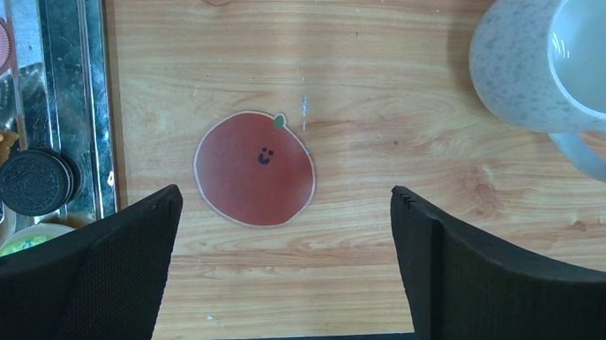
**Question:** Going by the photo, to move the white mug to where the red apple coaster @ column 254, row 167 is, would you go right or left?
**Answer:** Left

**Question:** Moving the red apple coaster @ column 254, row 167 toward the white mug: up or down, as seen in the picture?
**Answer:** Up

